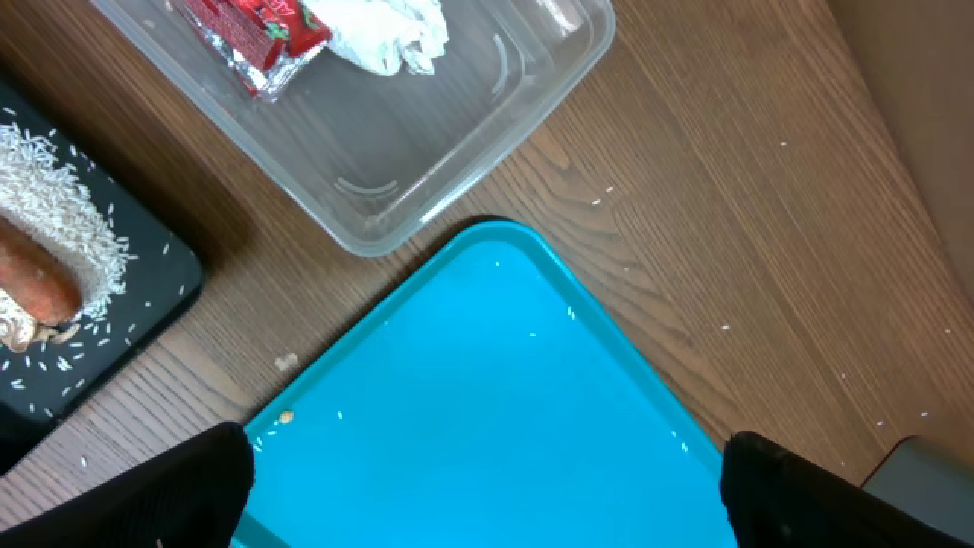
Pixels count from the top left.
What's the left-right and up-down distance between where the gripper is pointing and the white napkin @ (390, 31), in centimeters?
left 5.6, then up 7.4
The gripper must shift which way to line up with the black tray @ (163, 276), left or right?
left
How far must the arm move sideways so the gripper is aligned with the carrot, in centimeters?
left 25.5
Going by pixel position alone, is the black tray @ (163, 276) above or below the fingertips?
above
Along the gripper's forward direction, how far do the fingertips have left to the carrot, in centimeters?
17.5
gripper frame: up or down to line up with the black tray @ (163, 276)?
down
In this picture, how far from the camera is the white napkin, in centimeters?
27.8
